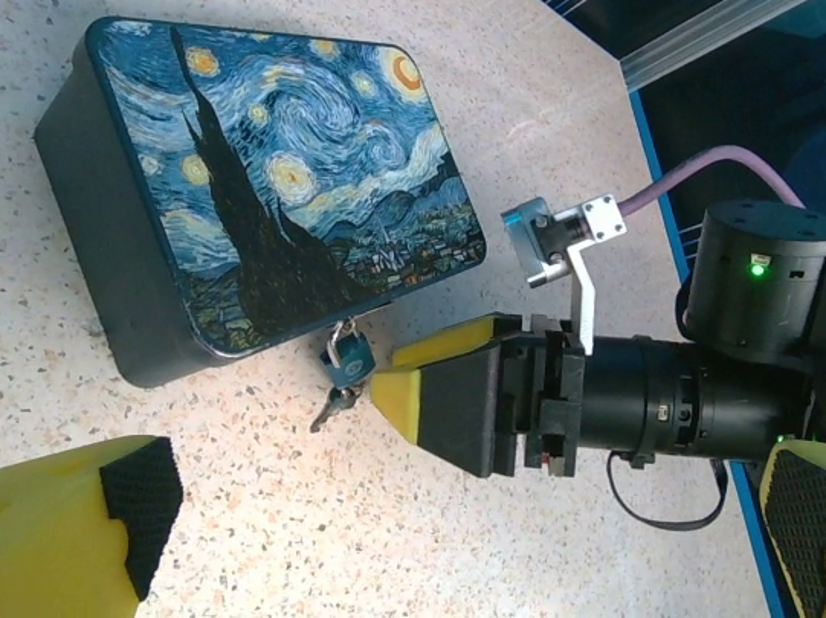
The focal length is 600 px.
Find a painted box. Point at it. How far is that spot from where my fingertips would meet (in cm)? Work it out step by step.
Where the fingertips would meet: at (466, 469), depth ≈ 9.3 cm
Painted box: at (275, 176), depth ≈ 23.7 cm
Forward = object depth - fingertip depth = 23.7 - 9.3 = 14.4 cm
Right of the fingertips ≈ -7.4 cm
Down from the fingertips ≈ -6.4 cm
Distance = sqrt(forward^2 + right^2 + down^2) = sqrt(14.4^2 + (-7.4)^2 + (-6.4)^2) = 17.4 cm
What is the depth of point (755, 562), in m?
0.63
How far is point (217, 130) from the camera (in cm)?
22.3
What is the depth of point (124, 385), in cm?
24.0
